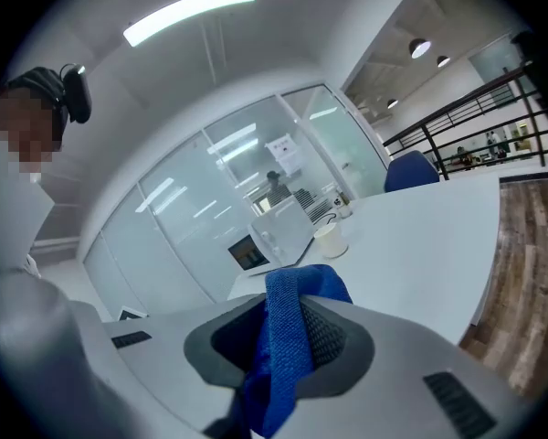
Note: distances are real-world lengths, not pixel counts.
d(the point at (203, 240), the point at (254, 98)) ... 2.01 m
depth to the point at (224, 226) ... 1.55 m
camera proximity the point at (300, 250) vs the point at (241, 223) ... the point at (300, 250)
